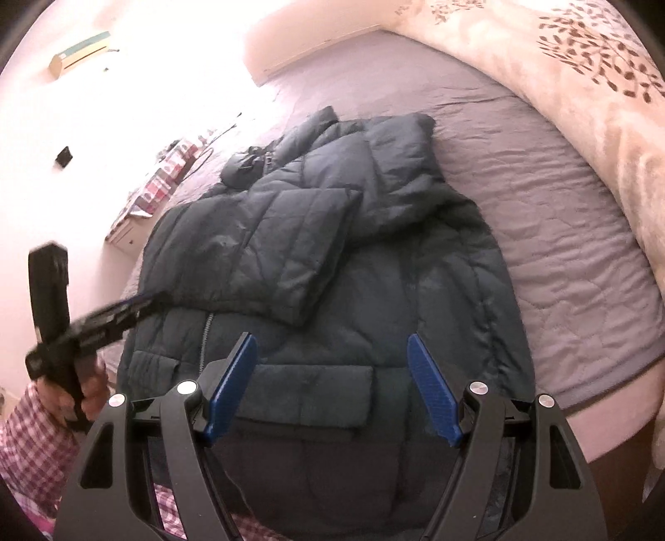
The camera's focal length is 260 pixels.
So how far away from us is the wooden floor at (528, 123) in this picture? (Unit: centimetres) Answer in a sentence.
This image doesn't seem to have a wooden floor in it.
From the camera, how far is the bed sheet at (540, 217)? (Unit: centimetres) Answer in a sentence.
It's 16.8 cm away.
